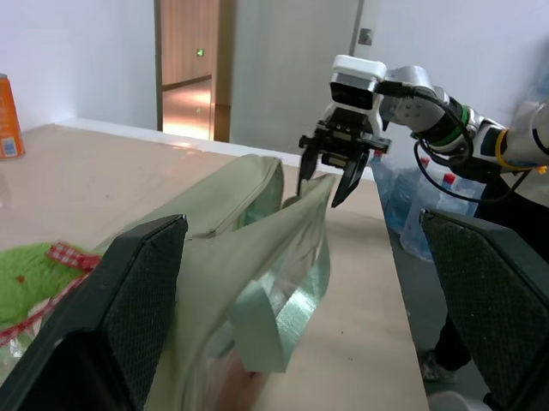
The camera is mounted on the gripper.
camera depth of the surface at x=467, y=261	7.9 cm
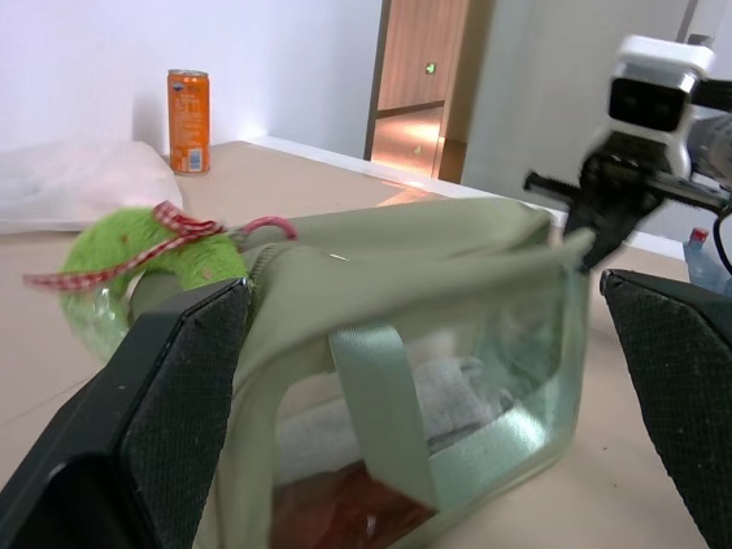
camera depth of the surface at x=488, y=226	24.7 cm
